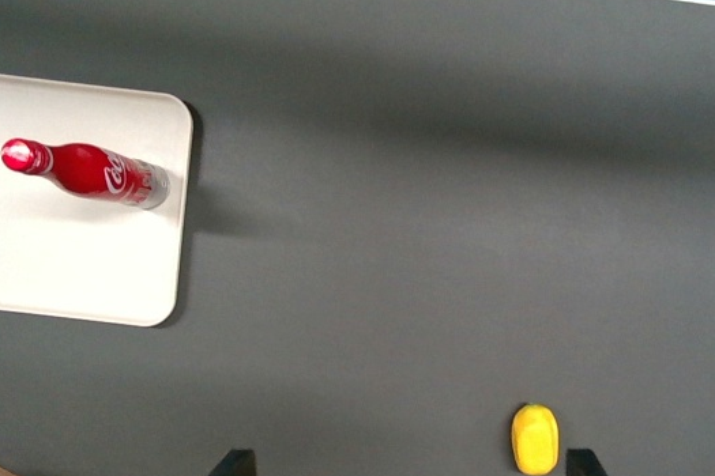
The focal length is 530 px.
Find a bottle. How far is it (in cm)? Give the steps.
Position in the image: (87, 170)
Opposite edges: (77, 195), (93, 146)
Apparent span = sqrt((93 - 77)**2 + (195 - 146)**2) = 52 px
Physical span ~ 4.8 cm
Distance from the camera = focal length * physical span / apparent span = 530 * 4.8 / 52 = 48.9 cm
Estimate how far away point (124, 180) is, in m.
0.522
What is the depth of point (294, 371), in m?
0.613
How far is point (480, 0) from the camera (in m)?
0.600
